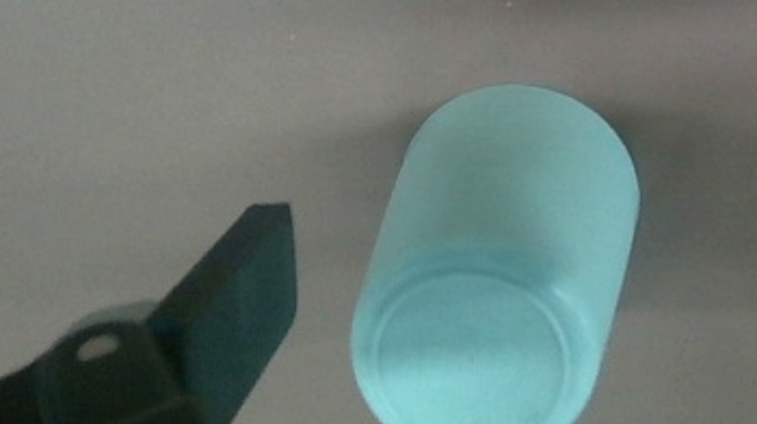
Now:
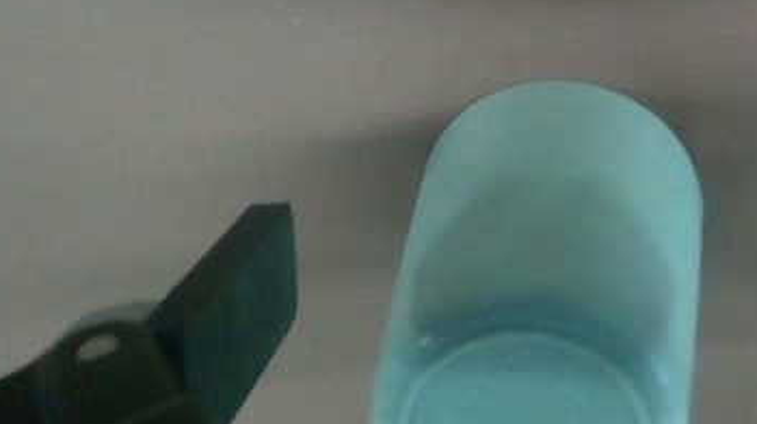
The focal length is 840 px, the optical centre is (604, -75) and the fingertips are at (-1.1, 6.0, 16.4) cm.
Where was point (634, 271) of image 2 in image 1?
[564, 235]
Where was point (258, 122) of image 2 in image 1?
[261, 124]
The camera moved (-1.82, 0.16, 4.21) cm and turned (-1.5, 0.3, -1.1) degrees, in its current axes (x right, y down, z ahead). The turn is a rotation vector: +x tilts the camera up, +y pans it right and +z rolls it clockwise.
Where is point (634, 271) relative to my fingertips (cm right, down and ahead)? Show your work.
Match in image 1: (564, 235)
Lens distortion: small
Without the rotation = (564, 235) rotated by (1.5, -0.3, 1.1) degrees = (554, 209)
Shift in x = 554 - 634 = -80 px
Pixels from centre = 554 - 604 = -50 px
Depth = (focal length × move right - pixels from centre × move ahead) / shift = (840 × (-1.82) - (-50) × 4.21) / (-80) = (-1528.8 - (-210.5)) / (-80) = -1318.3 / (-80) = 16.5 cm
Right of the camera = (x - centre x) × depth / focal length = (634 - 604) × 16.5 / 840 = 0.6 cm
Down from the camera = (y - centre y) × depth / focal length = (271 - (-75)) × 16.5 / 840 = 6.8 cm
Offset = (right, down, depth) - fingertips = (0.6, 6.8, 16.5) - (-1.1, 6.0, 16.4) = (1.7, 0.8, 0.1) cm
Between the fingers? yes
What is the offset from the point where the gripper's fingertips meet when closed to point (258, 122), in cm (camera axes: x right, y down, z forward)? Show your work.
Match in image 1: (261, 124)
Lens distortion: small
Without the rotation = (261, 124) rotated by (1.5, -0.3, 1.1) degrees = (254, 95)
Shift in y = 95 - 122 = -27 px
Pixels from centre = 95 - (-75) = 170 px
Depth = (focal length × move down - pixels from centre × move ahead) / shift = (840 × 0.16 - 170 × 4.21) / (-27) = (134.4 - 715.7) / (-27) = -581.3 / (-27) = 21.5 cm
Right of the camera = (x - centre x) × depth / focal length = (258 - 604) × 21.5 / 840 = -8.9 cm
Down from the camera = (y - centre y) × depth / focal length = (122 - (-75)) × 21.5 / 840 = 5.0 cm
Offset = (right, down, depth) - fingertips = (-8.9, 5.0, 21.5) - (-1.1, 6.0, 16.4) = (-7.8, -1.0, 5.1) cm
Between the fingers? no
